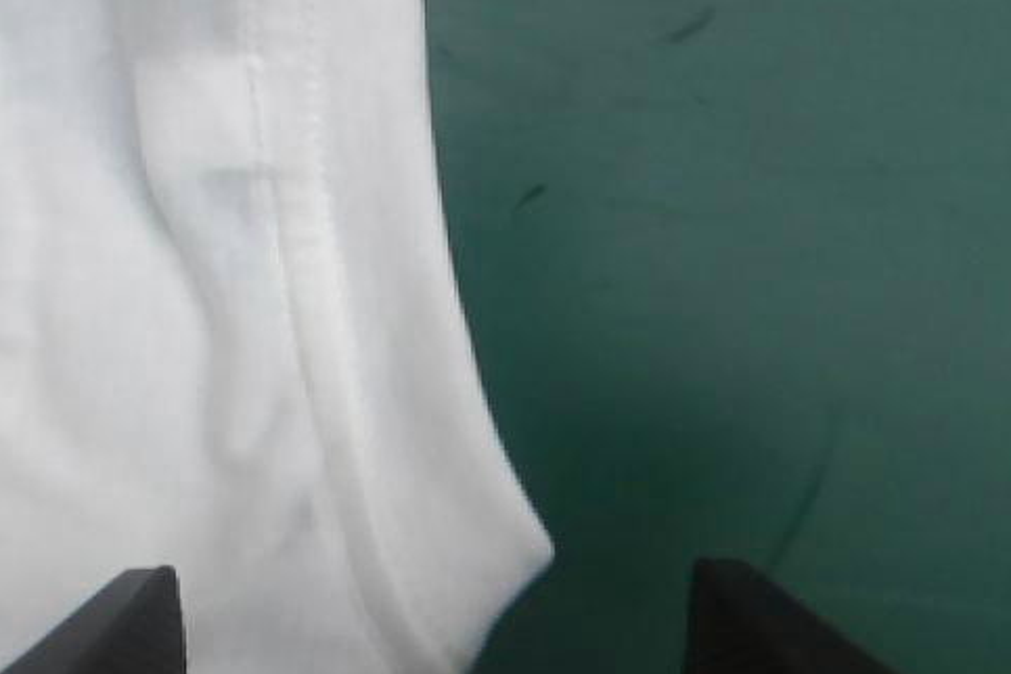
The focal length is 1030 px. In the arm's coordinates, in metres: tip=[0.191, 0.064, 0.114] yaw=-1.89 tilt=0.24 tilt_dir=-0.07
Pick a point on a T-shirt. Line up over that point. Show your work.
T-shirt: pixel (101, 289)
Spot straight below the gripper: (434, 549)
Offset right in the image ~ -0.048 m
Offset up in the image ~ 0.038 m
Image right, in the arm's axes = (cos(yaw), sin(yaw)) = (cos(-1.89), sin(-1.89)) = (-0.314, -0.949)
Image up, in the arm's axes = (-sin(yaw), cos(yaw)) = (0.949, -0.314)
Move = offset right * image right + offset up * image up = -0.048 * (-0.314, -0.949) + 0.038 * (0.949, -0.314) = (0.051, 0.034) m
New position = tip + move = (0.191, 0.064) + (0.051, 0.034) = (0.242, 0.098) m
Distance to move = sqrt(0.051**2 + 0.034**2) = 0.061 m
Lined up before moving (within 0.02 m)? 0.061 >= 0.02, so no
